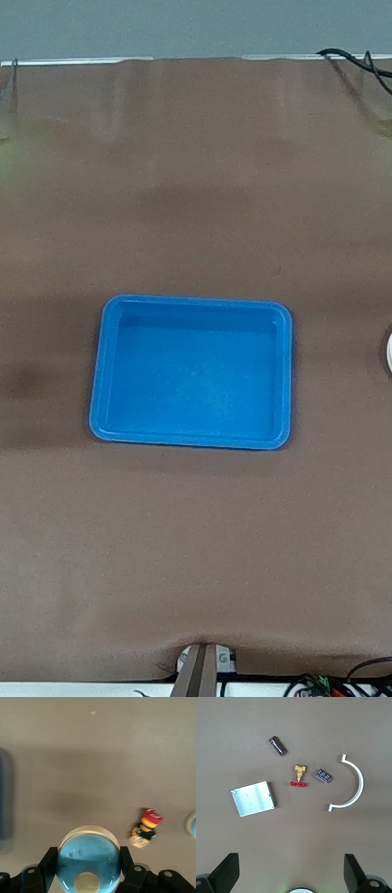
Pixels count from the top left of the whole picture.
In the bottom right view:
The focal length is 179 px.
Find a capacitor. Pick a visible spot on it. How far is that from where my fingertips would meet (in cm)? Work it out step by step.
Where the fingertips would meet: at (291, 863), depth ≈ 16.4 cm
Capacitor: at (277, 746), depth ≈ 58.1 cm
Ahead = object depth - fingertip depth = 58.1 - 16.4 = 41.7 cm
Right of the fingertips ≈ -7.0 cm
Down from the fingertips ≈ -22.5 cm
Straight-line distance = √(ahead² + right² + down²) = √(41.7² + (-7.0)² + (-22.5)²) = 47.9 cm
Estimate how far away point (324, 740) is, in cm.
59.2
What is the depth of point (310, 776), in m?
0.62
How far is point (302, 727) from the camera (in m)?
0.59
